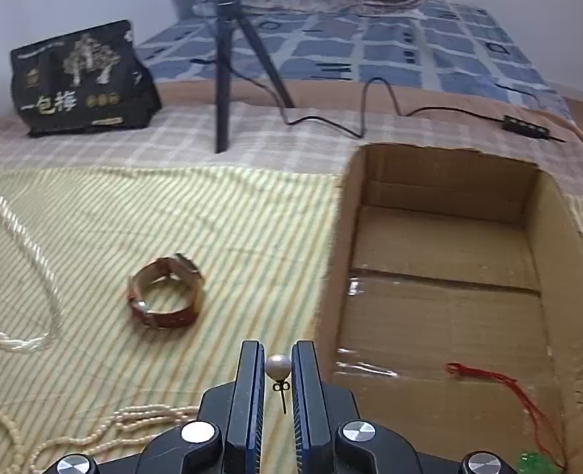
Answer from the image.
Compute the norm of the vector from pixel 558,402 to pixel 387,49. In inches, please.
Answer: Straight line: 30.0 in.
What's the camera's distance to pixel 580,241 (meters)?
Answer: Its depth is about 0.229 m.
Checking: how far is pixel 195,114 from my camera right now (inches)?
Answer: The camera is 21.0 in from pixel 195,114.
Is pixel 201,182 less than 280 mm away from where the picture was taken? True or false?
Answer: False
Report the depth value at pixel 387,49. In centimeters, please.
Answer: It's 77.8 cm away.
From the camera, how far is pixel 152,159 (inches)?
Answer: It's about 17.6 in away.
